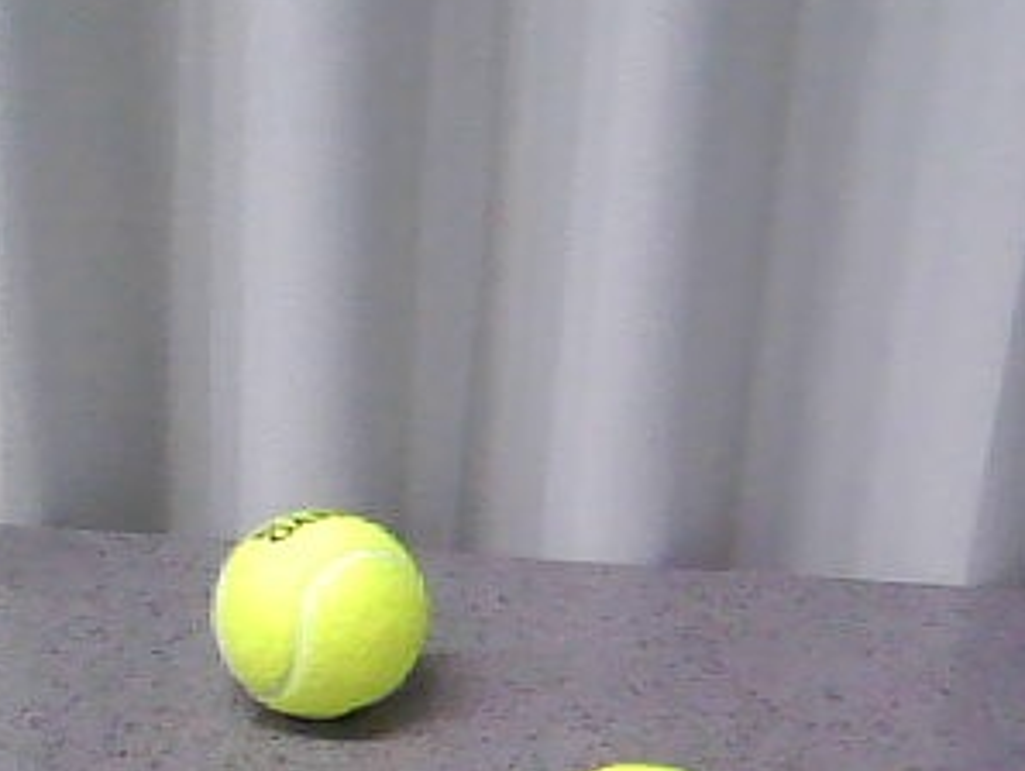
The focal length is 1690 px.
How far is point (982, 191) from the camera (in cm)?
65.0
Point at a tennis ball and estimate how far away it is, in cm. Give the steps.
Pixel: (321, 614)
Endpoints: (214, 614), (428, 614)
Span in pixels = 428 − 214 = 214 px
True span ≈ 6.7 cm
Distance from the camera = focal length × true span / span in pixels = 1690 × 6.7 / 214 = 52.9 cm
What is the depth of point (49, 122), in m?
0.641
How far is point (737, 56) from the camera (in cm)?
64.1
